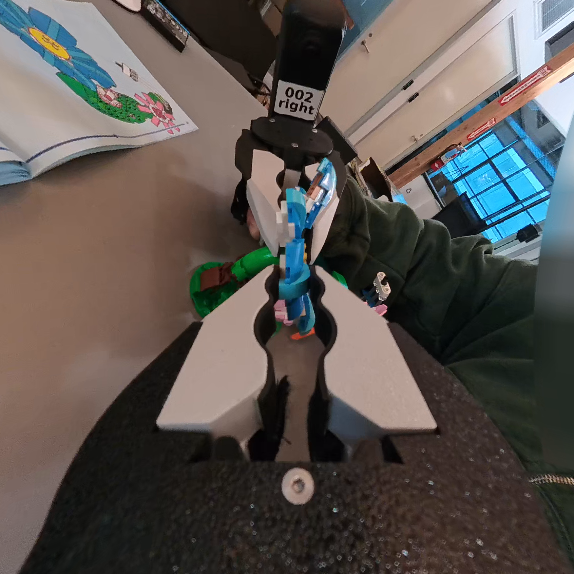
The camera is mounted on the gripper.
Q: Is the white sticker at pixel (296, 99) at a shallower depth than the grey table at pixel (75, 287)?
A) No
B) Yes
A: A) No
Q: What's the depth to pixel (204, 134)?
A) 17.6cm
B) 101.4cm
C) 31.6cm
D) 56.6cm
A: C) 31.6cm
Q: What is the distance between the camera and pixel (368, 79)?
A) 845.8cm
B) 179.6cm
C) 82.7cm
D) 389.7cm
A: D) 389.7cm
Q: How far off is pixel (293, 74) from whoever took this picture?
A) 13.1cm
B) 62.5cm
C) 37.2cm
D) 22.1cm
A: D) 22.1cm
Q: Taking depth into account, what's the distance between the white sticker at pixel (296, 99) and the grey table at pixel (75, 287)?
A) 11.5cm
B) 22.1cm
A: B) 22.1cm
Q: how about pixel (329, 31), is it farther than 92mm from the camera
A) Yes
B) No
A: A) Yes
